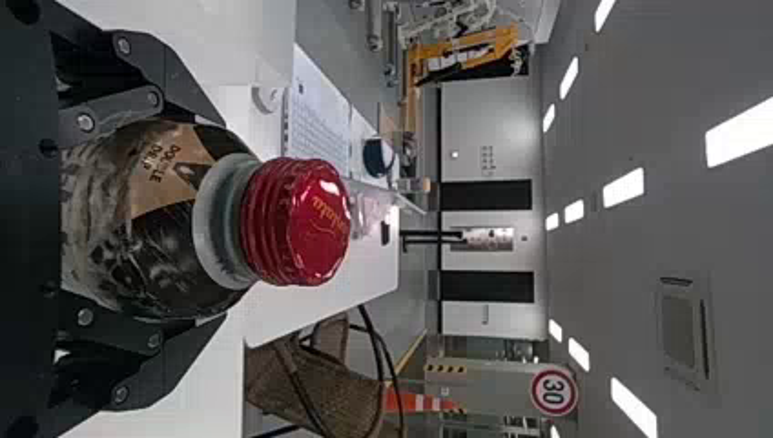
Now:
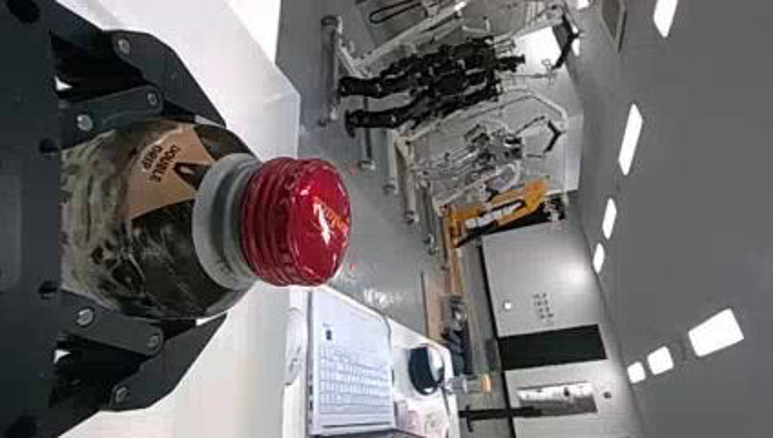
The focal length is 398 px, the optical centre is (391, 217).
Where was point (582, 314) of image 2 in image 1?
[520, 169]
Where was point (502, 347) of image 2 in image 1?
[443, 191]
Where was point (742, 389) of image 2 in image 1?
[627, 233]
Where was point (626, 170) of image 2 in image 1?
[598, 27]
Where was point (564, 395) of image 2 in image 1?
[489, 235]
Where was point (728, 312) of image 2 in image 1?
[639, 171]
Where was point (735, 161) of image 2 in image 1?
[698, 26]
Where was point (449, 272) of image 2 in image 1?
[405, 110]
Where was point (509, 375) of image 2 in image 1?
[445, 215]
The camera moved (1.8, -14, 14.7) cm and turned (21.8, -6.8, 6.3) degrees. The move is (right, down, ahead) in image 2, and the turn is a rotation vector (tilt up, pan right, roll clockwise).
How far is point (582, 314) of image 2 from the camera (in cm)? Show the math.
Match in image 1: (520, 169)
Lens distortion: small
Corrected for the turn = (520, 169) rotated by (-21.8, 6.8, -6.3) degrees = (580, 306)
Parallax in y = 306 − 314 = -8 px, too small to triangulate
Depth ≈ 681.4 cm
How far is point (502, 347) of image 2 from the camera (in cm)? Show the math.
Match in image 1: (443, 191)
Lens distortion: small
Corrected for the turn = (443, 191) rotated by (-21.8, 6.8, -6.3) degrees = (502, 339)
Parallax in y = 339 − 347 = -8 px, too small to triangulate
Depth ≈ 733.2 cm
